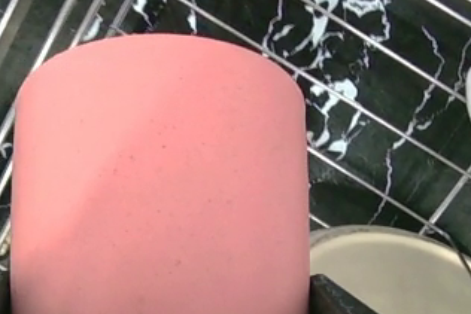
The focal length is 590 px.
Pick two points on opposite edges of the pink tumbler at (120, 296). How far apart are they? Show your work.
Physical span ≈ 6.0 cm
Edges: (12, 296), (307, 296)
Span in the image = 307 - 12 = 295 px
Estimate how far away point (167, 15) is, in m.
0.32
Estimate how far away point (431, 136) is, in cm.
31.7
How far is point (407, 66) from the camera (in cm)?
31.0
